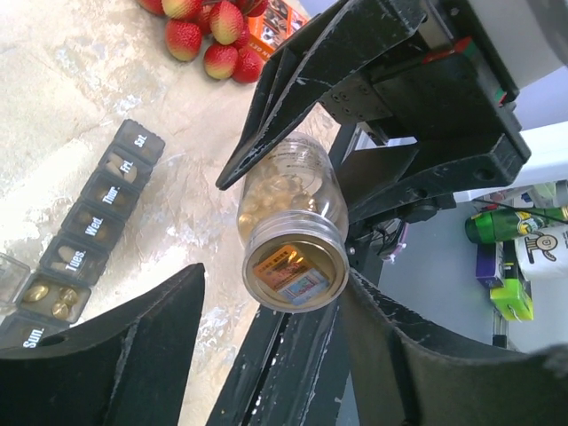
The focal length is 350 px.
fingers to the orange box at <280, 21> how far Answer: 432 mm
